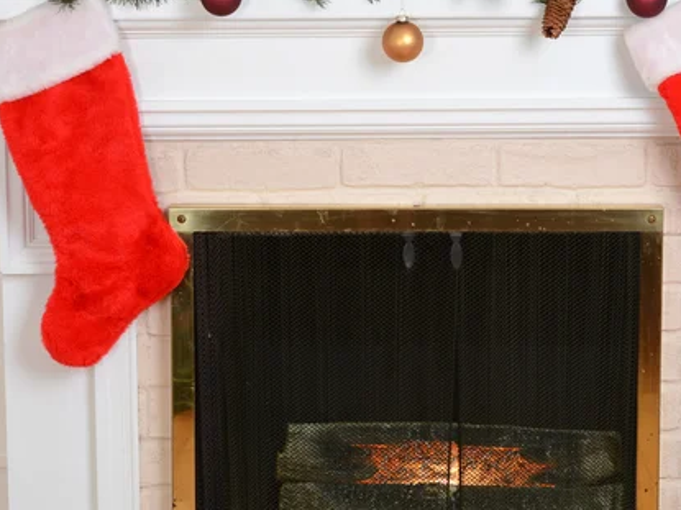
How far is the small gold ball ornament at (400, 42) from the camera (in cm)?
261.2
